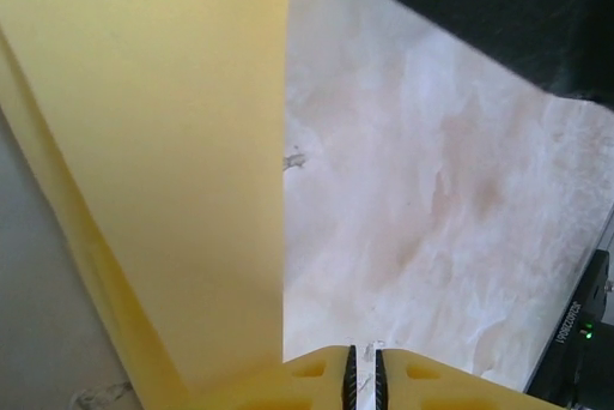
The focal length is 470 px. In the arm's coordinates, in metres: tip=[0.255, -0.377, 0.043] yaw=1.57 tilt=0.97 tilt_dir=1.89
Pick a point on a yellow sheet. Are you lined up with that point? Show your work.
Yellow sheet: at (138, 19)
Where the gripper would land if lowered straight down: (275, 333)
Gap right in the image ≈ -0.027 m
Gap up in the image ≈ 0.065 m
Image right, in the arm's axes = (cos(yaw), sin(yaw)) = (cos(1.57), sin(1.57)) = (0.001, 1.000)
Image up, in the arm's axes = (-sin(yaw), cos(yaw)) = (-1.000, 0.001)
Move = gap right * image right + gap up * image up = -0.027 * (0.001, 1.000) + 0.065 * (-1.000, 0.001) = (-0.065, -0.027) m
Target = tip + move = (0.255, -0.377) + (-0.065, -0.027) = (0.190, -0.404) m
Length of the move = sqrt((-0.065)^2 + (-0.027)^2) = 0.070 m
Lined up (within 0.02 m)? 0.070 >= 0.02, so no
